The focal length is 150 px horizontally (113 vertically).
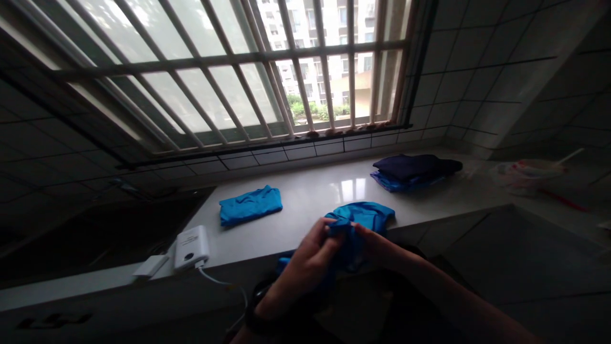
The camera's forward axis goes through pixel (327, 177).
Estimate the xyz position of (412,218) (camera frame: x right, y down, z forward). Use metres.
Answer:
(0.270, 0.175, 0.479)

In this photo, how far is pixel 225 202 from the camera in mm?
545

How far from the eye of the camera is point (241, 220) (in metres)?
0.48

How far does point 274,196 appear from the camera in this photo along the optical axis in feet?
1.91

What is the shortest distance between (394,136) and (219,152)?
86.6 cm

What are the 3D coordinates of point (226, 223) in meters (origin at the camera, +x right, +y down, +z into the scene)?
(-0.326, 0.199, 0.480)

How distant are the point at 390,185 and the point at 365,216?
198mm

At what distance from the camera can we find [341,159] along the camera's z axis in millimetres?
840

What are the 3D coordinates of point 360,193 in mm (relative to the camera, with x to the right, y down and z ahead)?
(258, 178, 1217)

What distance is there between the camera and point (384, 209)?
461 millimetres

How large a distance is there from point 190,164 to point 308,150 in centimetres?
55.0

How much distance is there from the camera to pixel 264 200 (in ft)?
1.84

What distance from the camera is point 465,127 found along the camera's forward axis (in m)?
0.73

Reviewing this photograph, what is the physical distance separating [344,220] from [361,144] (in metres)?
0.67

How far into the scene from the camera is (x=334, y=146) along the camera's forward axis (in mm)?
770

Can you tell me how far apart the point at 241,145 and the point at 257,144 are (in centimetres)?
7.1

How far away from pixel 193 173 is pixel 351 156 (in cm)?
79.6

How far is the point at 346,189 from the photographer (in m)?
1.07
